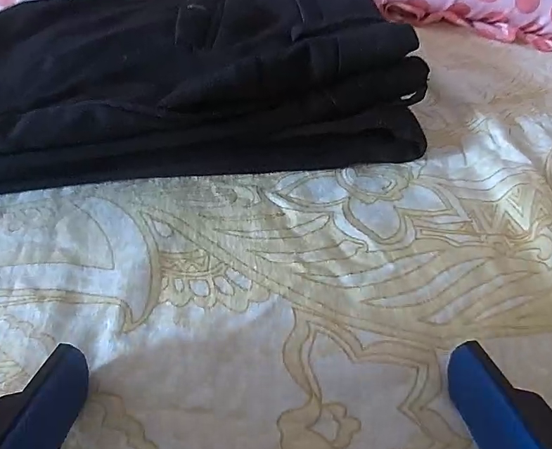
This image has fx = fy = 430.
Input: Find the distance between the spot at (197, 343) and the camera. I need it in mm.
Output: 121 millimeters.
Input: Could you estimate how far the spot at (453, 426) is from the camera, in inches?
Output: 3.9 inches.
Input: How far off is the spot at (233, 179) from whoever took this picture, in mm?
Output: 178 millimeters.
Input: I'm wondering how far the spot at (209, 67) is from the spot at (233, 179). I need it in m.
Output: 0.061 meters.
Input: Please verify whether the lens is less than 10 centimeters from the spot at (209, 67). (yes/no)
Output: No.
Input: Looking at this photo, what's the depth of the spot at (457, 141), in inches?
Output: 8.0 inches.
